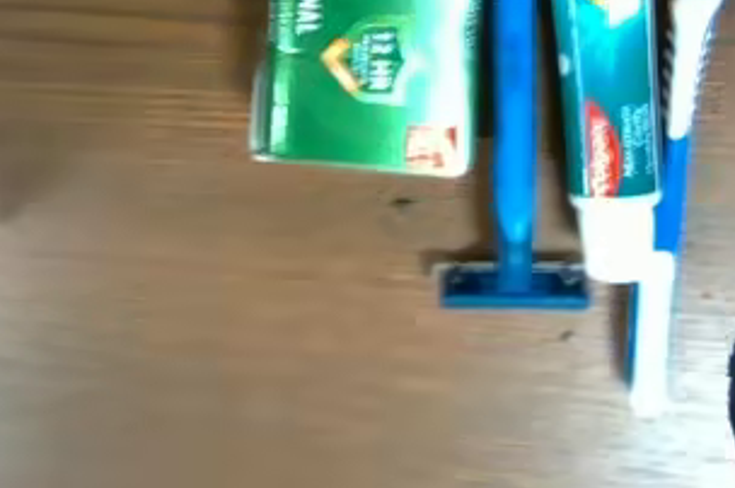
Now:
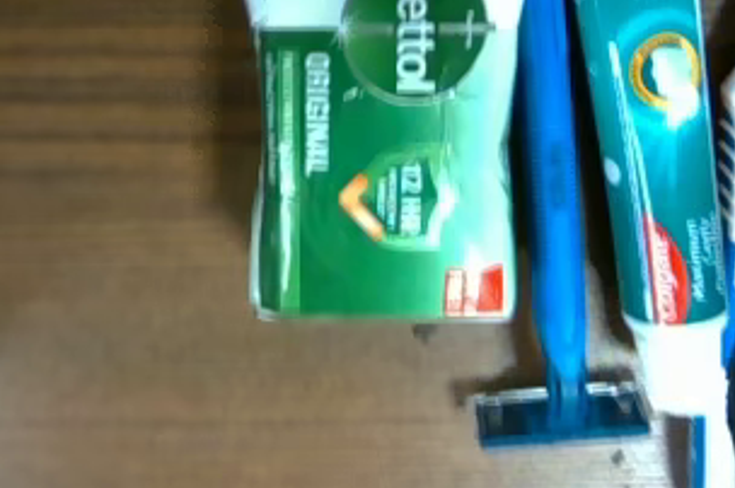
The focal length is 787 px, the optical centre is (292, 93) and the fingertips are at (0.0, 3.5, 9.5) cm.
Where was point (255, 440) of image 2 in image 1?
[250, 284]
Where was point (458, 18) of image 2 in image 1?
out of view
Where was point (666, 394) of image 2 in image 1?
[602, 266]
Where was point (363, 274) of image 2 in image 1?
[340, 123]
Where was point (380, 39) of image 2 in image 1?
out of view
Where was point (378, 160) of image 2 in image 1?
[356, 26]
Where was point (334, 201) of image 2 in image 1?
[318, 58]
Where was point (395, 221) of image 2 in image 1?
[367, 78]
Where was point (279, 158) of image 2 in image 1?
[277, 22]
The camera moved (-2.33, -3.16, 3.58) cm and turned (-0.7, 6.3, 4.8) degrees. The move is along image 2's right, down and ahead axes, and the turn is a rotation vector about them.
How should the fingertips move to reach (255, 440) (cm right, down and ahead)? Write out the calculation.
Same point in image 1: (250, 284)
Lens distortion: small
Without the rotation = (250, 284) rotated by (0.7, -6.3, -4.8) degrees = (179, 282)
Disparity in y = 282 − 440 = -158 px
Pixels from centre = 282 − 93 = 189 px
Depth = (focal length × move down − pixels from centre × move ahead) / disparity = (787 × (-3.16) − 189 × 3.58) / (-158) = (-2486.92 − 676.62) / (-158) = -3163.54 / (-158) = 20.0 cm
Right of the camera = (x − centre x) × depth / focal length = (255 − 292) × 20.0 / 787 = -0.9 cm
Down from the camera = (y − centre y) × depth / focal length = (440 − 93) × 20.0 / 787 = 8.8 cm
From the fingertips = (right, down, depth) − fingertips = (-0.9, 8.8, 20.0) − (0.0, 3.5, 9.5) = (-0.9, 5.3, 10.5) cm
Would closing now pinch that exact spot? no
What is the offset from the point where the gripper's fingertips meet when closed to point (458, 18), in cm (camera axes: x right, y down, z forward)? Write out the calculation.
Same point in image 1: out of view, so can't triangulate
Depth ≈ 14.7 cm
Right of the camera = (x − centre x) × depth / focal length = (458 − 292) × 14.7 / 787 = 3.1 cm
Down from the camera = (y − centre y) × depth / focal length = (18 − 93) × 14.7 / 787 = -1.4 cm
From the fingertips = (right, down, depth) − fingertips = (3.1, -1.4, 14.7) − (0.0, 3.5, 9.5) = (3.1, -4.9, 5.2) cm
Would closing now pinch that exact spot? no
